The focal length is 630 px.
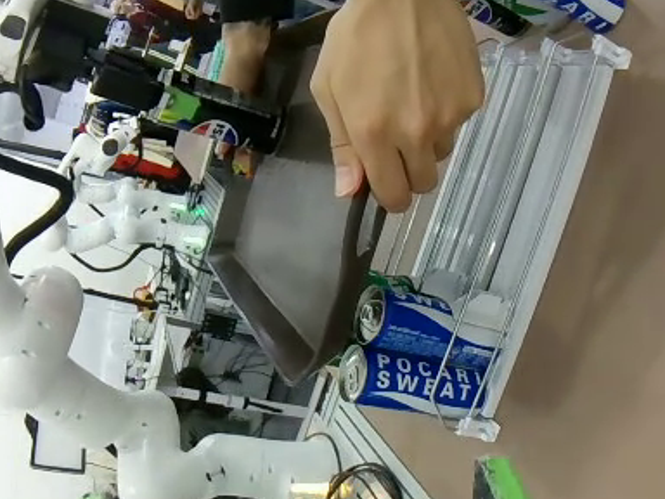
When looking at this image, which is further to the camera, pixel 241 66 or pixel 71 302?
pixel 71 302

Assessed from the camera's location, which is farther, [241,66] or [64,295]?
[64,295]

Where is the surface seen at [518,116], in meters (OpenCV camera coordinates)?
(0.193, -0.141, 0.630)

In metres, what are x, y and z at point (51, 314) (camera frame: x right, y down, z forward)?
(-0.375, 0.080, 0.778)

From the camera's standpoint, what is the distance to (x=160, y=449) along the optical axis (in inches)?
37.26

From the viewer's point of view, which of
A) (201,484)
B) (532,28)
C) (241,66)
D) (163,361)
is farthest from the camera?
(163,361)

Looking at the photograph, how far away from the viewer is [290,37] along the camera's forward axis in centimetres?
68.0

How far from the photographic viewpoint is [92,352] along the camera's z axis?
2887 mm

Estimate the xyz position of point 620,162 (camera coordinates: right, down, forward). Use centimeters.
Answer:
(24.4, -7.9, 49.5)

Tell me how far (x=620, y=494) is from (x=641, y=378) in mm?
88

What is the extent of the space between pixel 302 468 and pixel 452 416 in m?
0.58

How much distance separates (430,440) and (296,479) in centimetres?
48.5

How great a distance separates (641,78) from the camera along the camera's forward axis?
488 mm

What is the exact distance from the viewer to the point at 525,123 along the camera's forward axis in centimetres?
62.0

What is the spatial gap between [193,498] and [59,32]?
76.5cm

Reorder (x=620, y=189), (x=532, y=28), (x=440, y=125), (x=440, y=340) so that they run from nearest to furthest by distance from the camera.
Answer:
(x=440, y=125) < (x=620, y=189) < (x=440, y=340) < (x=532, y=28)

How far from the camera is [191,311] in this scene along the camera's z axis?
9.277 feet

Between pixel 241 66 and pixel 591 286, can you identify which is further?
pixel 241 66

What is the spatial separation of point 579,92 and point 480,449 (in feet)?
1.16

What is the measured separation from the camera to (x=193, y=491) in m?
0.97

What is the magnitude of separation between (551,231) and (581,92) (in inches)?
5.40

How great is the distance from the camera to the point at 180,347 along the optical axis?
9.564 ft

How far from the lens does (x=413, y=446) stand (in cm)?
66.7
